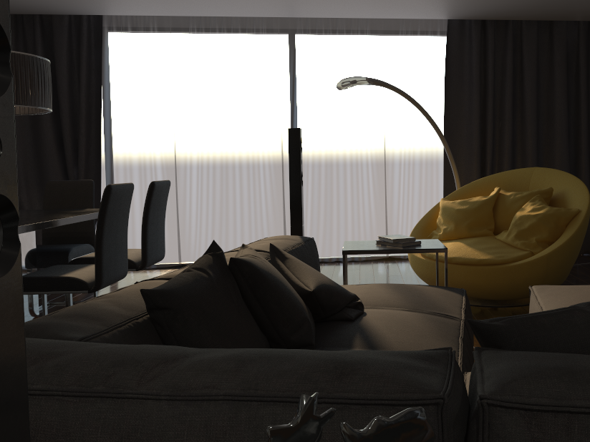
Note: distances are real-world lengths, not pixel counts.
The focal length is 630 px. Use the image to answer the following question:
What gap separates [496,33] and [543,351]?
5810 millimetres

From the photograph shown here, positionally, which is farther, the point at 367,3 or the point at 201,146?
the point at 201,146

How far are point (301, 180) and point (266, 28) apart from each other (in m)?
3.39

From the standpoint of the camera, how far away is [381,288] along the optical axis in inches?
119

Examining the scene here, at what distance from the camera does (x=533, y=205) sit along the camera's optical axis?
4.54 meters

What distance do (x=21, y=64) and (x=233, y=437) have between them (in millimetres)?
3366

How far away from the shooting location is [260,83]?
6.64 meters

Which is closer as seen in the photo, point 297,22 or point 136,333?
point 136,333

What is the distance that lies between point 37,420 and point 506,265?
11.6 ft

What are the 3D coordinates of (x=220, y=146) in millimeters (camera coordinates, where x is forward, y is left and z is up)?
(6764, 764, 788)

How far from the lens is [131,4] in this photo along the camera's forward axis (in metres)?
5.78

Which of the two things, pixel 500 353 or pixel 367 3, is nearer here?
pixel 500 353

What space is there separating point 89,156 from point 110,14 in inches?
55.6

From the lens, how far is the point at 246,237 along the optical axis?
268 inches

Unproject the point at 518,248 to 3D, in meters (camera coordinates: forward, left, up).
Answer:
(4.39, -1.61, -0.20)

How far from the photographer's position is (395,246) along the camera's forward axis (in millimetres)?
3661

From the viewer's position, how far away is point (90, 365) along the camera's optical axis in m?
1.21

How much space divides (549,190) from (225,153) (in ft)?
11.2

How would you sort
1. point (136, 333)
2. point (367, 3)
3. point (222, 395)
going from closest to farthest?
point (222, 395) → point (136, 333) → point (367, 3)

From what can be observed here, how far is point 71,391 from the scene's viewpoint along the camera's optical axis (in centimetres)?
116

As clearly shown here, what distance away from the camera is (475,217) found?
4838 mm

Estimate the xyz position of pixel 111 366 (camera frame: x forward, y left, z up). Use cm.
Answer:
(120, 33, -26)

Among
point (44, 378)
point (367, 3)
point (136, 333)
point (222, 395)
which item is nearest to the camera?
point (222, 395)
